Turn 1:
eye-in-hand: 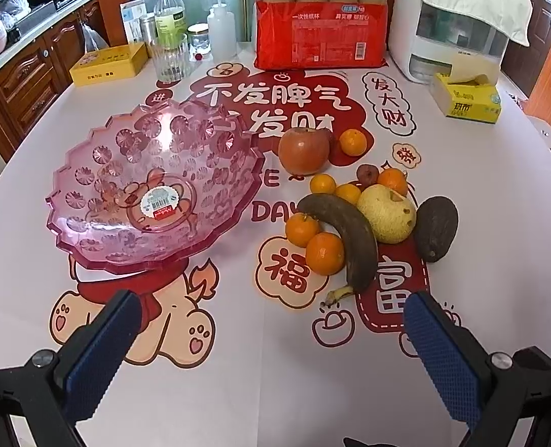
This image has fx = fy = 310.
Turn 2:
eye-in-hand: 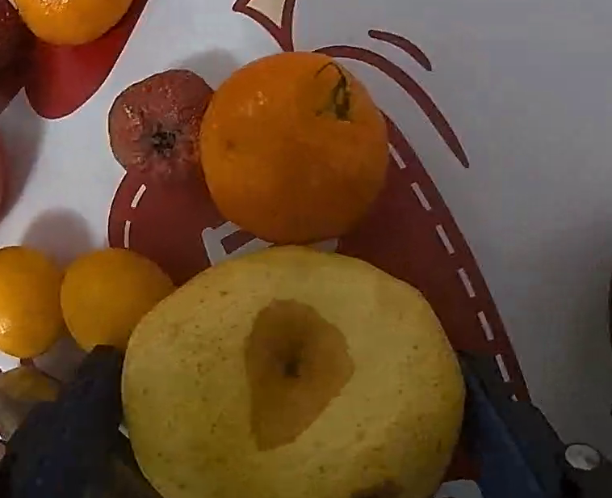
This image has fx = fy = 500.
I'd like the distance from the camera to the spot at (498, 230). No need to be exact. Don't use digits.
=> Thirteen centimetres.
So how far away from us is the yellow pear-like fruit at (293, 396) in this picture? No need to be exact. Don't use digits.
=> Nine centimetres.
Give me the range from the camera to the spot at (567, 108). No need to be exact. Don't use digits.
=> Thirteen centimetres.
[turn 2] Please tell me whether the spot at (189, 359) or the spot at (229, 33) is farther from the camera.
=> The spot at (229, 33).
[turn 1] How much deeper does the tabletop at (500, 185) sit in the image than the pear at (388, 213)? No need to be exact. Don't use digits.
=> Ten centimetres.
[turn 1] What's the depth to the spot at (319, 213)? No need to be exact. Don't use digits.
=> Thirty-five centimetres.
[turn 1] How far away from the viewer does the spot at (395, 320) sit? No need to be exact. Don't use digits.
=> Thirty-one centimetres.
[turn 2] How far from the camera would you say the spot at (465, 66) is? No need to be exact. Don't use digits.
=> Thirteen centimetres.
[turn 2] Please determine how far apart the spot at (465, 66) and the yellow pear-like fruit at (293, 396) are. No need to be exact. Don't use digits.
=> Ten centimetres.
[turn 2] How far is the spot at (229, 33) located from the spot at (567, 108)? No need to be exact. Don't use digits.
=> Ten centimetres.
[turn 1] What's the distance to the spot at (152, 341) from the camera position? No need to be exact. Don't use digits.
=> Twenty-nine centimetres.
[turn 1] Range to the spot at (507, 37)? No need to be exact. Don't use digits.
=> Forty-four centimetres.
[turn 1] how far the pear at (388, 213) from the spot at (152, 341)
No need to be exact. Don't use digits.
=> Twenty-nine centimetres.
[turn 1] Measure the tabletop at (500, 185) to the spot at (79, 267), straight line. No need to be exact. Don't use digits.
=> Sixty-four centimetres.
